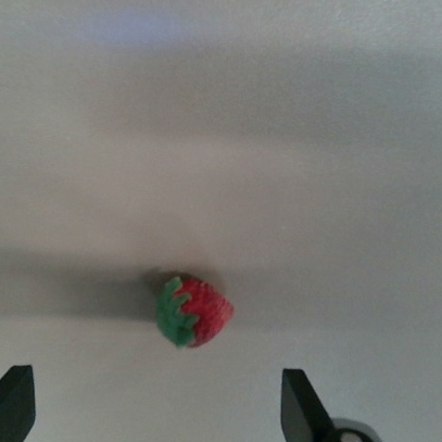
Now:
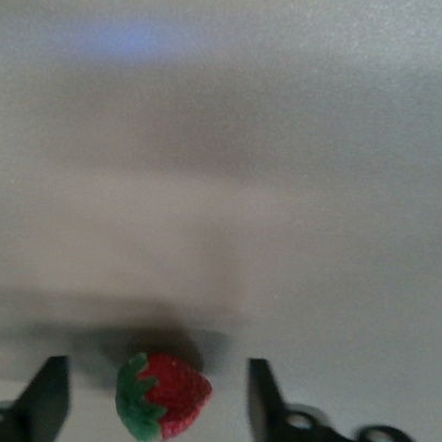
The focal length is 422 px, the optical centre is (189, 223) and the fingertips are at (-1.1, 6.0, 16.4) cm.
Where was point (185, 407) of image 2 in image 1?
[213, 317]
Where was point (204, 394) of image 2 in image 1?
[228, 311]
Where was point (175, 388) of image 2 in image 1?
[205, 303]
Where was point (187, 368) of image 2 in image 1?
[213, 290]
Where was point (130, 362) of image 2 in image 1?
[167, 285]
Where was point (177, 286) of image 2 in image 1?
[203, 226]
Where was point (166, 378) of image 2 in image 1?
[197, 295]
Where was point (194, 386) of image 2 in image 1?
[220, 304]
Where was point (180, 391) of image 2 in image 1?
[209, 306]
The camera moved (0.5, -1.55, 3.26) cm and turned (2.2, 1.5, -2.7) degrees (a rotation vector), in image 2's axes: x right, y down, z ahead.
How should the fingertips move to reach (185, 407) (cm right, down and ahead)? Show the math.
In image 1: (213, 317)
Lens distortion: small
Corrected for the turn = (213, 317) rotated by (-2.2, -1.5, 2.7) degrees = (197, 335)
Parallax in y = 335 - 407 = -72 px
Pixels from centre = 335 - 223 = 112 px
Depth = (focal length × move down - pixels from centre × move ahead) / parallax = (422 × (-1.55) - 112 × 3.26) / (-72) = (-654.1 - 365.12) / (-72) = -1019.22 / (-72) = 14.2 cm
Right of the camera = (x - centre x) × depth / focal length = (185 - 189) × 14.2 / 422 = -0.1 cm
Down from the camera = (y - centre y) × depth / focal length = (407 - 223) × 14.2 / 422 = 6.2 cm
Offset = (right, down, depth) - fingertips = (-0.1, 6.2, 14.2) - (-1.1, 6.0, 16.4) = (1.0, 0.2, -2.2) cm
Is that point where the fingertips would close? yes
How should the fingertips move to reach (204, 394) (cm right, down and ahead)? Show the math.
In image 1: (228, 311)
Lens distortion: small
Corrected for the turn = (228, 311) rotated by (-2.2, -1.5, 2.7) degrees = (213, 329)
Parallax in y = 329 - 394 = -65 px
Pixels from centre = 329 - 223 = 106 px
Depth = (focal length × move down - pixels from centre × move ahead) / parallax = (422 × (-1.55) - 106 × 3.26) / (-65) = (-654.1 - 345.56) / (-65) = -999.66 / (-65) = 15.4 cm
Right of the camera = (x - centre x) × depth / focal length = (204 - 189) × 15.4 / 422 = 0.5 cm
Down from the camera = (y - centre y) × depth / focal length = (394 - 223) × 15.4 / 422 = 6.2 cm
Offset = (right, down, depth) - fingertips = (0.5, 6.2, 15.4) - (-1.1, 6.0, 16.4) = (1.6, 0.2, -1.0) cm
Is that point where the fingertips would close? yes
